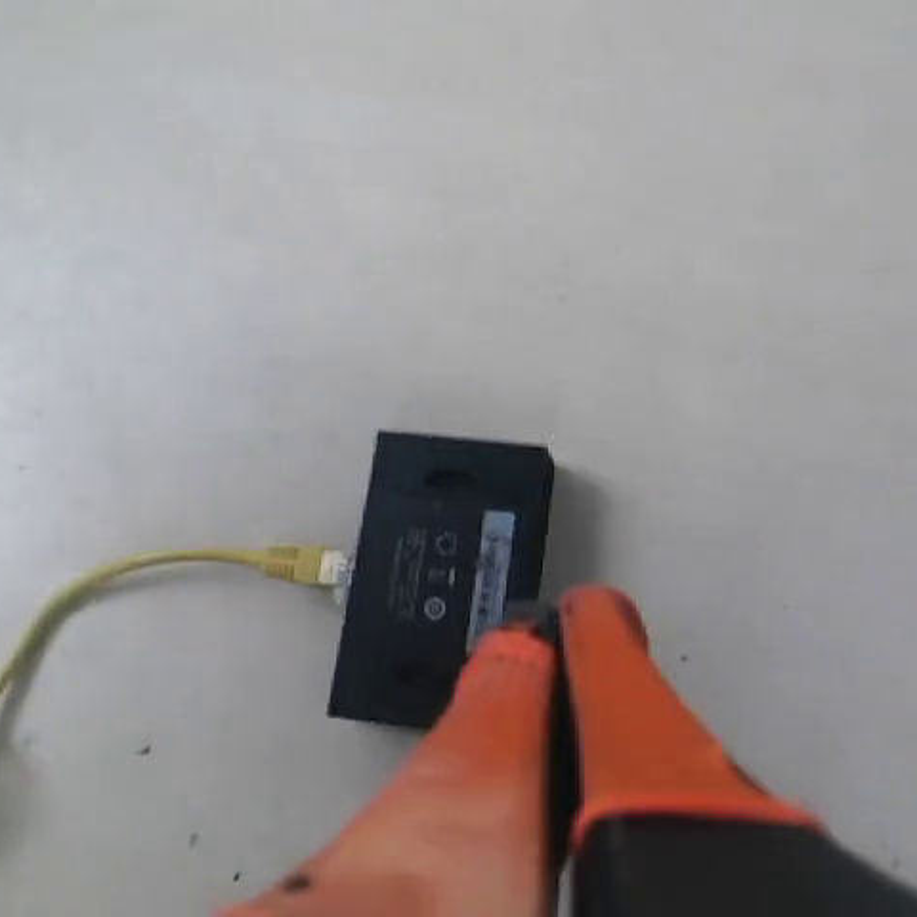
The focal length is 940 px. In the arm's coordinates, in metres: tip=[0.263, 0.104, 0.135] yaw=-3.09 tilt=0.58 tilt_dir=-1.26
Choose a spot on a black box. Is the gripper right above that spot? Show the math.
Black box: at (459, 507)
Going straight down, the gripper lands at: (639, 644)
Offset right in the image ~ -0.051 m
Offset up in the image ~ 0.039 m
Image right, in the arm's axes = (cos(yaw), sin(yaw)) = (cos(-3.09), sin(-3.09)) = (-0.999, -0.052)
Image up, in the arm's axes = (-sin(yaw), cos(yaw)) = (0.052, -0.999)
Move = offset right * image right + offset up * image up = -0.051 * (-0.999, -0.052) + 0.039 * (0.052, -0.999) = (0.053, -0.036) m
Goal = tip + move = (0.263, 0.104) + (0.053, -0.036) = (0.316, 0.068) m
Distance to move = sqrt(0.053**2 + (-0.036)**2) = 0.064 m
Lined up (within 0.02 m)? 0.064 >= 0.02, so no
